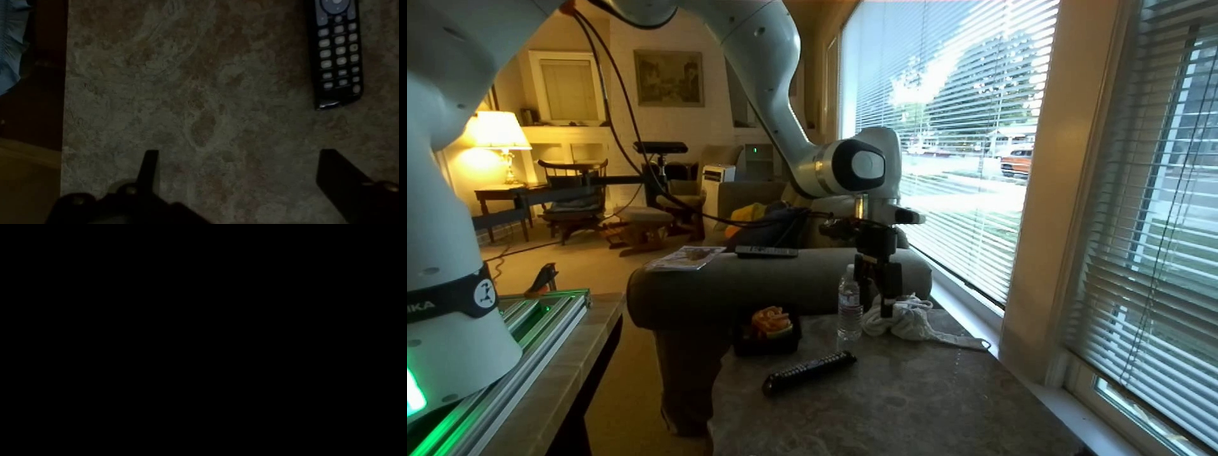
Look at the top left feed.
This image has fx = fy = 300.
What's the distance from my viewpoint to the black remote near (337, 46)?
Depth: 285 mm.
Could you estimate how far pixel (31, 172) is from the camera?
Pixel (31, 172) sits about 841 mm away.
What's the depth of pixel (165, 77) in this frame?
Around 339 mm.
